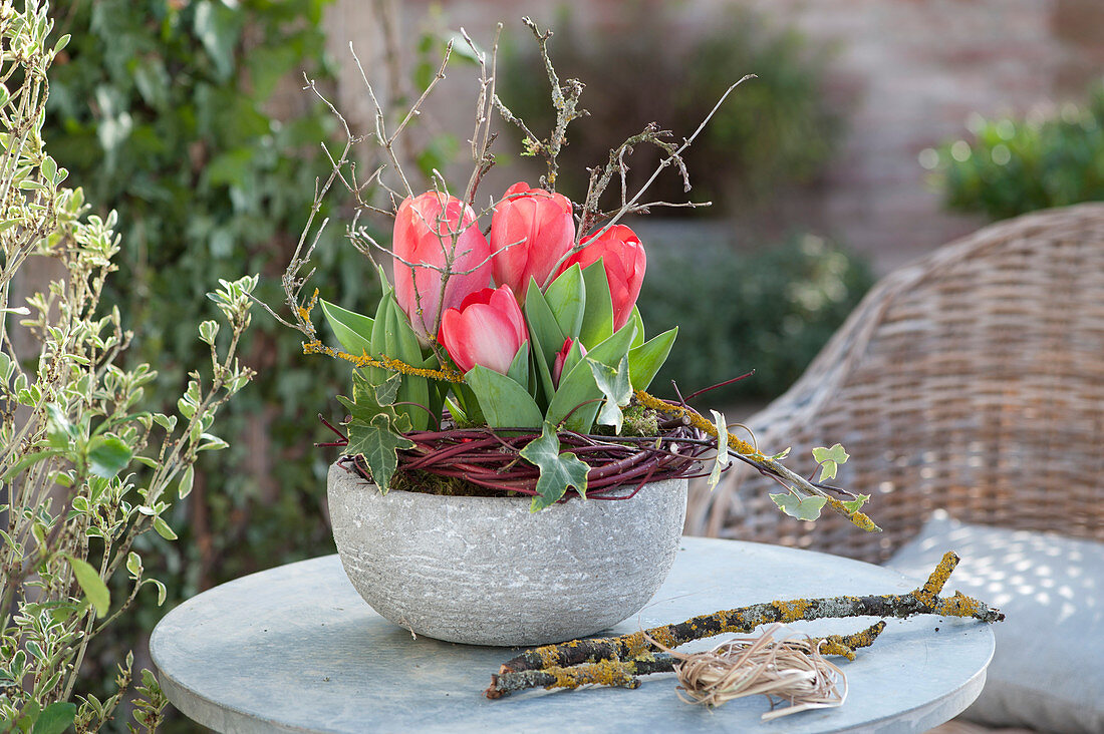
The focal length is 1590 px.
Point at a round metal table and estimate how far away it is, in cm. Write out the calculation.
Pixel: (442, 683)
Edge pixels: (157, 664), (992, 650)
Size in pixels = √((992 − 157)² + (664 − 650)²) = 835 px
True size ≈ 55.5 cm
Depth = focal length × true size ÷ size in pixels = 1590 × 55.5 ÷ 835 = 105.7 cm
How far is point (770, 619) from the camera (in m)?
1.07
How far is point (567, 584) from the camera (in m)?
1.03
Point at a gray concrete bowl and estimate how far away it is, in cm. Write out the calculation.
Pixel: (504, 560)
Edge pixels: (341, 557), (669, 563)
Size in pixels = √((669 − 341)² + (563 − 557)²) = 328 px
True size ≈ 21.4 cm
Depth = focal length × true size ÷ size in pixels = 1590 × 21.4 ÷ 328 = 103.7 cm
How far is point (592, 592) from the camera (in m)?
1.04
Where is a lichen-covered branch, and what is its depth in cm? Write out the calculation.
Pixel: (759, 617)
Edge pixels: (503, 666), (997, 613)
Size in pixels = √((997 − 503)² + (666 − 613)²) = 497 px
True size ≈ 33.4 cm
Depth = focal length × true size ÷ size in pixels = 1590 × 33.4 ÷ 497 = 106.9 cm
